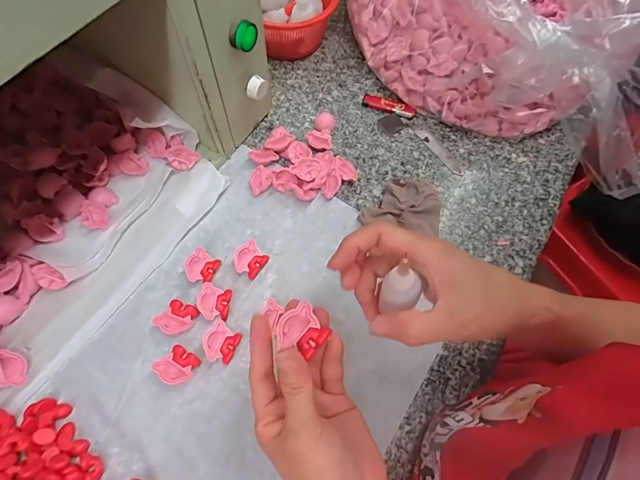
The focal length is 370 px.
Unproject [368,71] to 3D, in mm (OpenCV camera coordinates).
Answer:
(72, -250, 546)

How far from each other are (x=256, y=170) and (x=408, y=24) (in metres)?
0.288

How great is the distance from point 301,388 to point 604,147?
1.667ft

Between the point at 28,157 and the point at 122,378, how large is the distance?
0.850 ft

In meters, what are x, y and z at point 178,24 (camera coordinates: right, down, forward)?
(-0.119, -0.180, 0.307)

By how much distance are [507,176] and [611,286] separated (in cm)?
43.4

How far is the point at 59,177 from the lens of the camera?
401mm

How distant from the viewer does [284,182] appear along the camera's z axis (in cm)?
44.8

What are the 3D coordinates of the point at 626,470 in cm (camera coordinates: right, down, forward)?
(15.3, 11.5, 18.3)

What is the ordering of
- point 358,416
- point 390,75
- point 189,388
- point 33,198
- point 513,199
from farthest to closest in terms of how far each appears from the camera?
1. point 390,75
2. point 513,199
3. point 33,198
4. point 189,388
5. point 358,416

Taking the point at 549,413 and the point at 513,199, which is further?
the point at 513,199

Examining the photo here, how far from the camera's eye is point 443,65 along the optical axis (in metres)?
0.490

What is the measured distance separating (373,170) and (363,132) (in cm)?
6.4

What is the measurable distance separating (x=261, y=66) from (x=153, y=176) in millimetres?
178

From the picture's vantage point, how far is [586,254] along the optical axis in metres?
0.711

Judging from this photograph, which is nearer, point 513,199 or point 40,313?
point 40,313

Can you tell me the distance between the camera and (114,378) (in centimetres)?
35.6

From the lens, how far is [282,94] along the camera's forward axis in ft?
1.735

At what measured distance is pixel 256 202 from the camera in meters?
0.447

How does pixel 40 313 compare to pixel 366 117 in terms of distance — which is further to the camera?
pixel 366 117

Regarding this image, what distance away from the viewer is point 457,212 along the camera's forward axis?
0.455 metres

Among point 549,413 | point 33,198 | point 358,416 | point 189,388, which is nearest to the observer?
point 549,413

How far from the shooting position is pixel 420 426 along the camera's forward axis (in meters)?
0.349
